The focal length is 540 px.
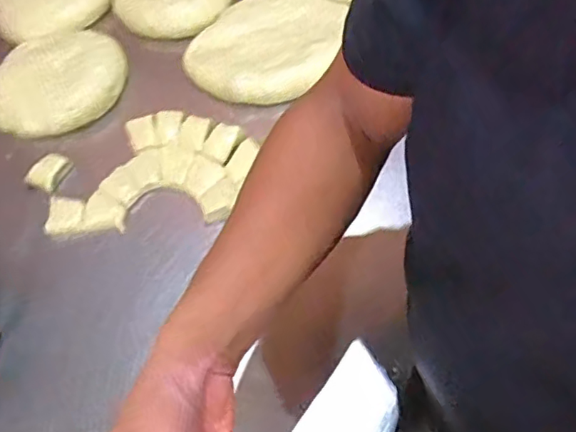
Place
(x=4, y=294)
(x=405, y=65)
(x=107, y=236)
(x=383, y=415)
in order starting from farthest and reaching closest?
(x=107, y=236)
(x=4, y=294)
(x=383, y=415)
(x=405, y=65)

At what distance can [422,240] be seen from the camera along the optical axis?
0.416 metres

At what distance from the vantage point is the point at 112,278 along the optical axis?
61.1cm

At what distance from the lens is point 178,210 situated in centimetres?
66.0

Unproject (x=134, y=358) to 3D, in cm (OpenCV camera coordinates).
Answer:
(-15.9, 14.8, 56.3)

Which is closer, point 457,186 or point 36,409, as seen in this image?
point 457,186

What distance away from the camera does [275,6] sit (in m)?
0.824

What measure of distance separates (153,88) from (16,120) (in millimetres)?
391

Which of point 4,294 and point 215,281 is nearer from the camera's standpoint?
point 215,281

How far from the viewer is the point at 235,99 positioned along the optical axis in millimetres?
735

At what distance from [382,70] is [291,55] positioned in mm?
414

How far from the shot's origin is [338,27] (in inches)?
28.82

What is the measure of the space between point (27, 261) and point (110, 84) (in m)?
0.285

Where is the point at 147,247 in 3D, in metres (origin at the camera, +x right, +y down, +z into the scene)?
(-0.165, 0.036, 0.638)

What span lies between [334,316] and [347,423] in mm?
114

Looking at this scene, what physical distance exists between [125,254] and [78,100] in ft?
0.889

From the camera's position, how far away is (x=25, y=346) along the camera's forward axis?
21.98 inches

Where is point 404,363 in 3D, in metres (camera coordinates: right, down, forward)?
(0.116, 0.146, 0.540)

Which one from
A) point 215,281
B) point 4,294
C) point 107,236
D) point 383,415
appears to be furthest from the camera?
point 107,236

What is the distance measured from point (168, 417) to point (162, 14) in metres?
0.671

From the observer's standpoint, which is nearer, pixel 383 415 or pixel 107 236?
pixel 383 415

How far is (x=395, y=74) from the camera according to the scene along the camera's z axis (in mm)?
345

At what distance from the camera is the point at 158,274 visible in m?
0.616
